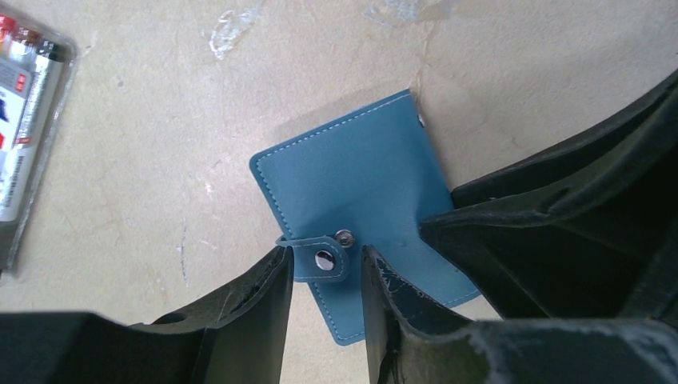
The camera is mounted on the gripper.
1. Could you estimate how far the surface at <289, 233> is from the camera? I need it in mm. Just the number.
161
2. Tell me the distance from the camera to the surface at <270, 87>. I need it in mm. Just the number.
165
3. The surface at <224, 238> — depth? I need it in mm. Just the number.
185
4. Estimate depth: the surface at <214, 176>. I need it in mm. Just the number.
178
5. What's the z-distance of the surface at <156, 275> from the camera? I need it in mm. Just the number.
195
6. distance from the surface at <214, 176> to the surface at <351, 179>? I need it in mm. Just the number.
74
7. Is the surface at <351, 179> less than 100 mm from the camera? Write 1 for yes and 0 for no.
0
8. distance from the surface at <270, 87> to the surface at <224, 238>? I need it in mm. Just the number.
83
